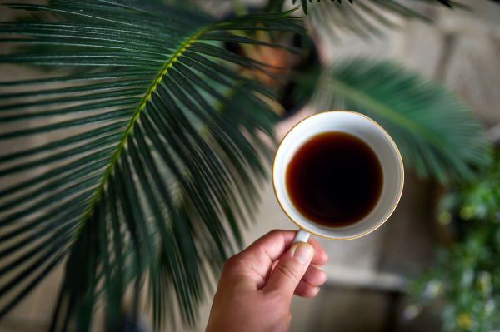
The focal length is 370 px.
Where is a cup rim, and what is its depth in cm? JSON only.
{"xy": [400, 162], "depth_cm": 23.3}
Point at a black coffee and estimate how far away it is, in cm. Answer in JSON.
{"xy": [334, 180], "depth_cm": 27.9}
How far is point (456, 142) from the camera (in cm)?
33.3
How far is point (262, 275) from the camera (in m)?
0.26
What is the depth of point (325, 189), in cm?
27.8
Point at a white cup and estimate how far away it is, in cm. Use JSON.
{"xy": [361, 132], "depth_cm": 25.3}
